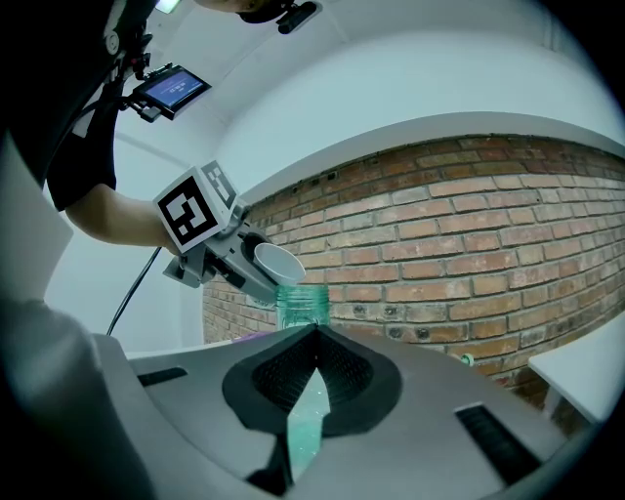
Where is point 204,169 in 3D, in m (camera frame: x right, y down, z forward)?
(-0.108, -0.079, 0.109)

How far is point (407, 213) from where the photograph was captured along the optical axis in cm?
39.6

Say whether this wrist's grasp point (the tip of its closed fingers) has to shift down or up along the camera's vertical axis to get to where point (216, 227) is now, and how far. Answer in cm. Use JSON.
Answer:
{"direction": "up", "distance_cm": 7.6}

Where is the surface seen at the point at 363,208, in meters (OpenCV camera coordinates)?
(0.155, -0.146, 0.472)

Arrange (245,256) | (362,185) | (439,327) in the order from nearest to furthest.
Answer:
(245,256) → (439,327) → (362,185)

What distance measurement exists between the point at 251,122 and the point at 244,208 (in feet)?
4.12

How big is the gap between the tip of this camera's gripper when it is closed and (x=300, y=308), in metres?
0.04

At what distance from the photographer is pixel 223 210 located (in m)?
0.12

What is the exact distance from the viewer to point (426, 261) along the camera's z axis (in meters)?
0.35

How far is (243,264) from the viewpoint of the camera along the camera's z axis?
0.527 ft

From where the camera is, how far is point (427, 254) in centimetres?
35.0

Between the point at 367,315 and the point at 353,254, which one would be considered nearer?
the point at 367,315

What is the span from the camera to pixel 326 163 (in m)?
0.49

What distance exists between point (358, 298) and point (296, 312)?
0.33 m

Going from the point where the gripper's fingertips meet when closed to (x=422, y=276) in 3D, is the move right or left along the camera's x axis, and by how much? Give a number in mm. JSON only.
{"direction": "right", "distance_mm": 289}

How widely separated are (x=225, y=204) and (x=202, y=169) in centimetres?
4.1

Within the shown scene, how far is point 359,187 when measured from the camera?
0.49 meters

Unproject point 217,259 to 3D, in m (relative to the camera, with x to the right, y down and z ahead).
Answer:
(-0.114, 0.008, 0.149)

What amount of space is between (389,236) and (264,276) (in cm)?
37.5

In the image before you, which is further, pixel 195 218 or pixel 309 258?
pixel 309 258

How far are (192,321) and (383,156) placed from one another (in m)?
1.65

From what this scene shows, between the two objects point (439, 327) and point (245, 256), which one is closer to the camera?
point (245, 256)

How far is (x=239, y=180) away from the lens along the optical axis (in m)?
0.70

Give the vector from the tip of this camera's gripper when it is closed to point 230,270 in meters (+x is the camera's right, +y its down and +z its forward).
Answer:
(-0.092, -0.031, 0.048)

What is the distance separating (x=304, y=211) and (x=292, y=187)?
17.5cm

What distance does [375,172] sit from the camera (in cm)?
47.1

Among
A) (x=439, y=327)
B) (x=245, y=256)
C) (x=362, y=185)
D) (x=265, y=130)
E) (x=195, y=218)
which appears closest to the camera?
(x=195, y=218)
